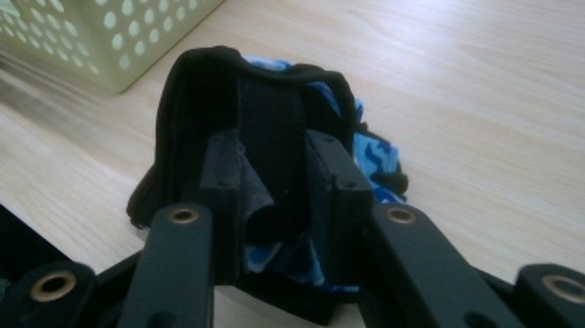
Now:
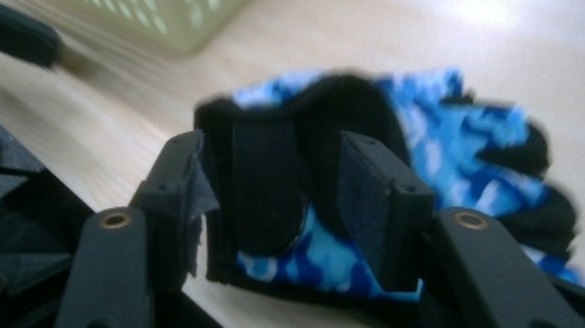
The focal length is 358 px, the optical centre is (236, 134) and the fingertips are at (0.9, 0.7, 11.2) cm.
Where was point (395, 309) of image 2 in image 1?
[253, 279]
